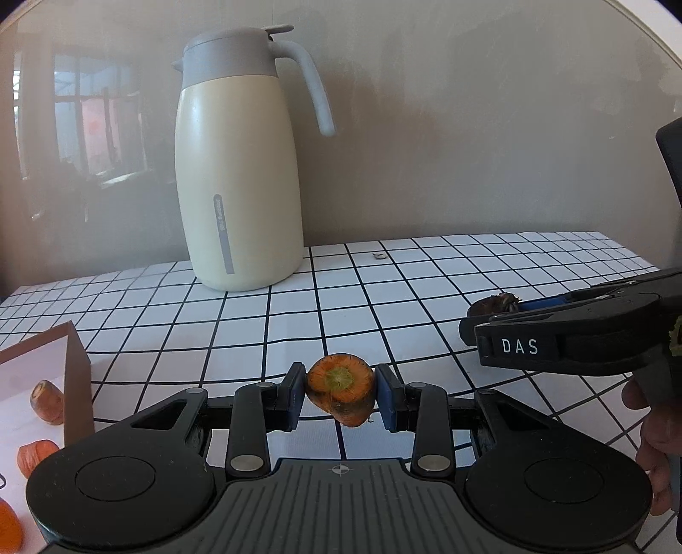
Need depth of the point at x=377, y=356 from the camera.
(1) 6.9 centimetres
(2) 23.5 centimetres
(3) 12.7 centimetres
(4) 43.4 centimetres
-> (2) 23.5 centimetres
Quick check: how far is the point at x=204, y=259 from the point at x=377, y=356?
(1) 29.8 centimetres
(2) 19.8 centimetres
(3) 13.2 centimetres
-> (2) 19.8 centimetres
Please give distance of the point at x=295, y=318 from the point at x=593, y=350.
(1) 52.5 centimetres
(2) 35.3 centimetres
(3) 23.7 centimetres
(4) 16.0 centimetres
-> (3) 23.7 centimetres
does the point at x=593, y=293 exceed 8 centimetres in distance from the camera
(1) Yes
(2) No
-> (1) Yes
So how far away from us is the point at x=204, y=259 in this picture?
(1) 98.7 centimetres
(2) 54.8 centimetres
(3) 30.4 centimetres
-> (3) 30.4 centimetres
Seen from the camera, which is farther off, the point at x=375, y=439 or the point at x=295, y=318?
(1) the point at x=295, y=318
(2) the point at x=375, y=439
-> (1) the point at x=295, y=318
